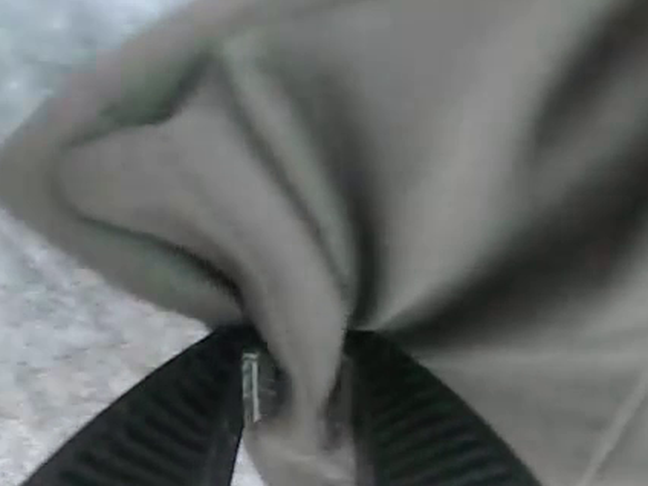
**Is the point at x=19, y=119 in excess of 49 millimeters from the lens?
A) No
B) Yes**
B) Yes

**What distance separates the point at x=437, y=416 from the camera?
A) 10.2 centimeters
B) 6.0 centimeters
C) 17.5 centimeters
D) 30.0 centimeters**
A) 10.2 centimeters

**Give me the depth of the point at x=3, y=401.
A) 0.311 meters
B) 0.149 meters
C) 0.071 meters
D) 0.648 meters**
B) 0.149 meters

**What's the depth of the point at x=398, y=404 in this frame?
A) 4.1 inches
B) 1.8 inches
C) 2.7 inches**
A) 4.1 inches

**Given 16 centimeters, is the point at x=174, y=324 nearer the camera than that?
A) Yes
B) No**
A) Yes

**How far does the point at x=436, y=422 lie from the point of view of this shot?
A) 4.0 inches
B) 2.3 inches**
A) 4.0 inches

